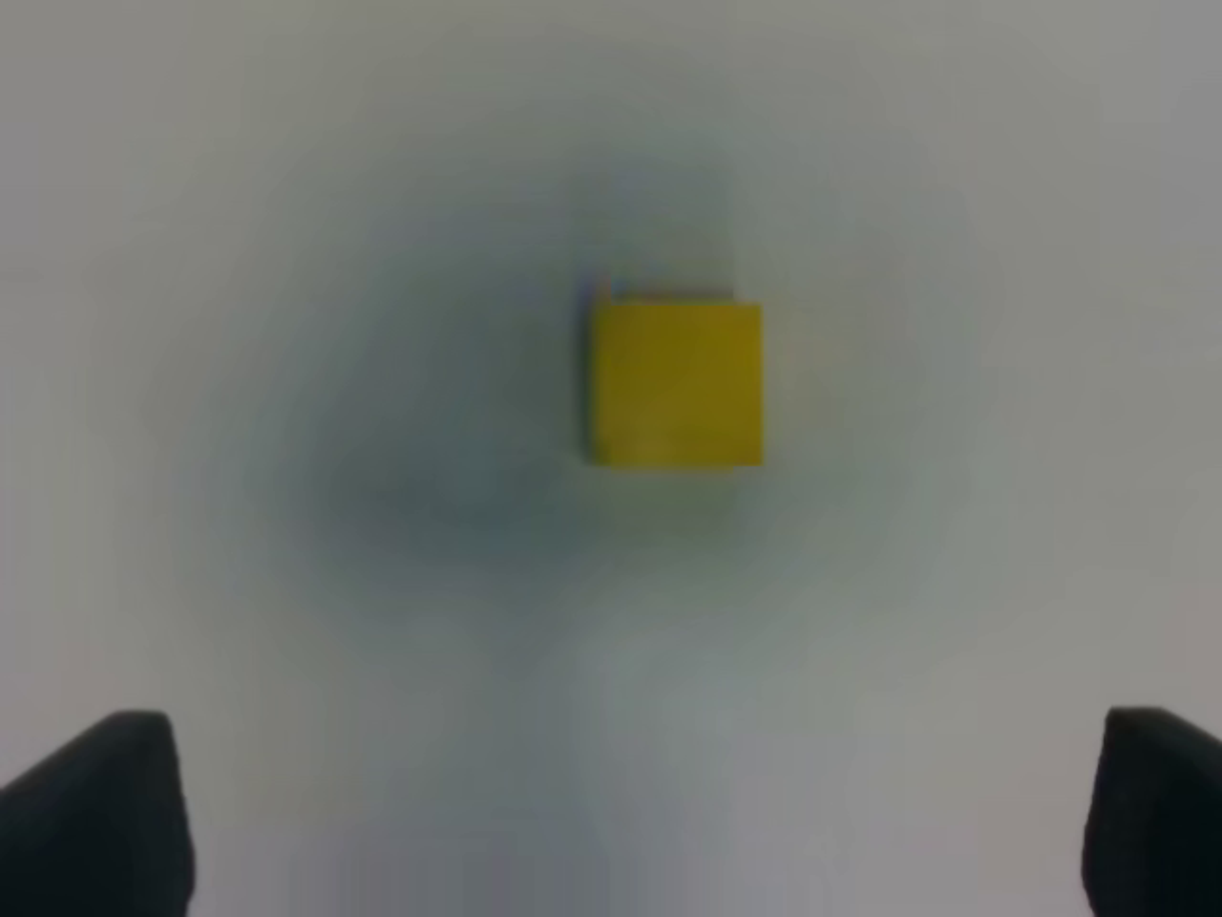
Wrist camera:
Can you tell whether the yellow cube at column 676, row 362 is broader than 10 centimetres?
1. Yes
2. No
2.
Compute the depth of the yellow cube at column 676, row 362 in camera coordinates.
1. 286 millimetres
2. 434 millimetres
1.
